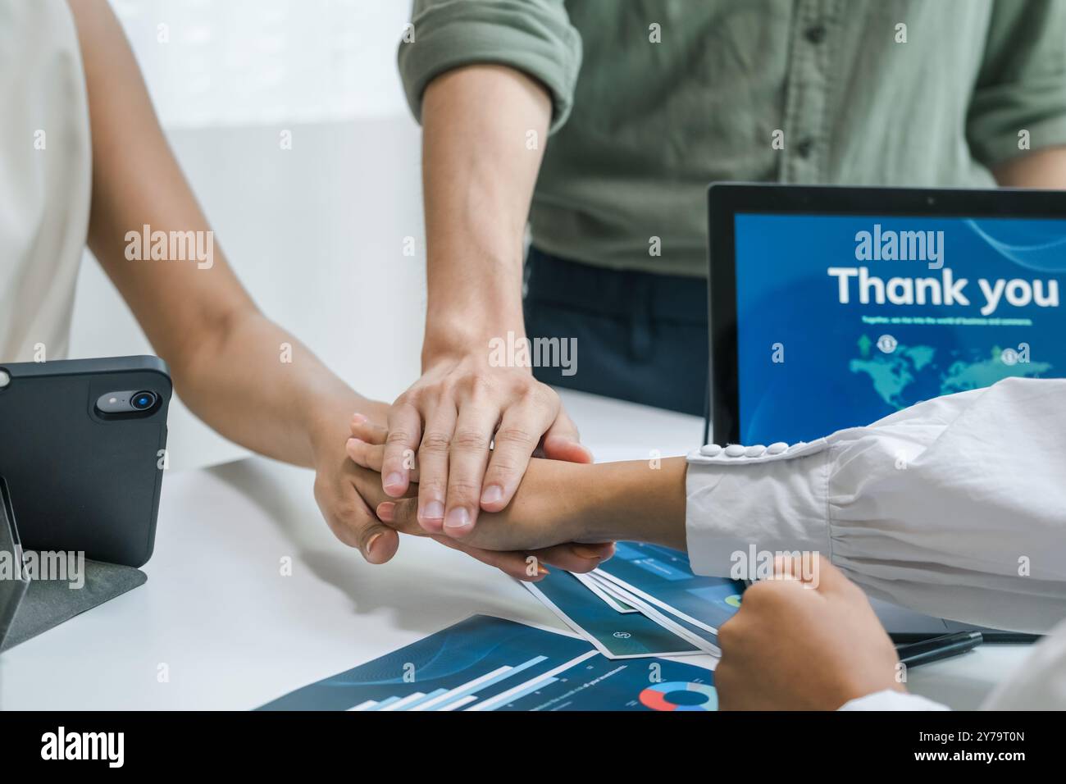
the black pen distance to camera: 89.4 centimeters
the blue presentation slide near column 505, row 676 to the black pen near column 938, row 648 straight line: 26.4 centimeters
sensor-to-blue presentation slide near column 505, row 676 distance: 85.6 centimeters
